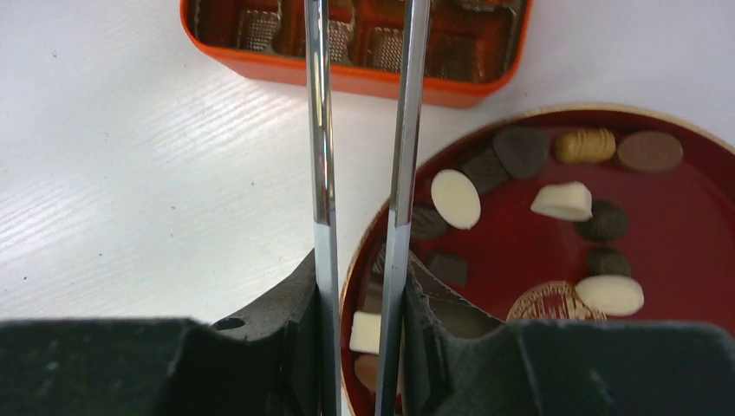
Query: The orange gridded box located at (347, 76) closer than the spot at pixel (473, 264)?
Result: yep
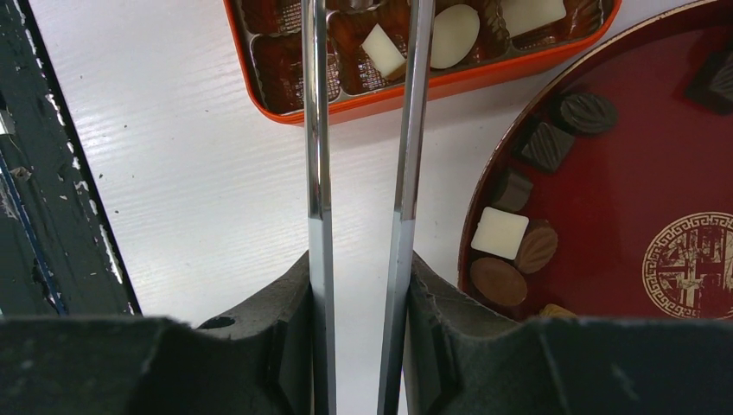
Query: The spot at pixel (25, 114) closer than the orange gridded box located at (449, 82)?
Result: nope
